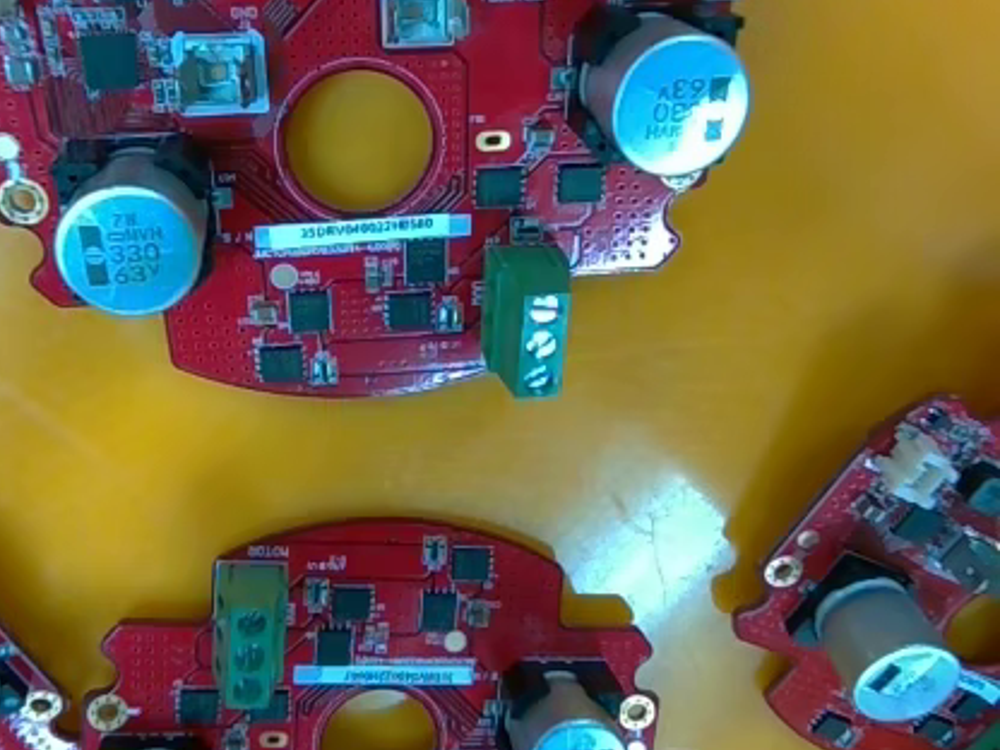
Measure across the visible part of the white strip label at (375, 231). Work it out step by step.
Physical span ≈ 2.8 cm
Opposite edges: (255, 242), (470, 223)
Span in pixels = √((470 − 255)² + (242 − 223)²) = 216 px
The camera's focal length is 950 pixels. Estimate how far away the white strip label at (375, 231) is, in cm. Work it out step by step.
Distance = focal length × physical span / span in pixels = 950 × 2.8 / 216 = 12.3 cm
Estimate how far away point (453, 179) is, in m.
0.120
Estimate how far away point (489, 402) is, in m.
0.138
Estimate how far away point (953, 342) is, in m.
0.143
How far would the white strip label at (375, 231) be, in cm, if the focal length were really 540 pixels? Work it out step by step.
Distance = focal length × physical span / span in pixels = 540 × 2.8 / 216 = 7.0 cm
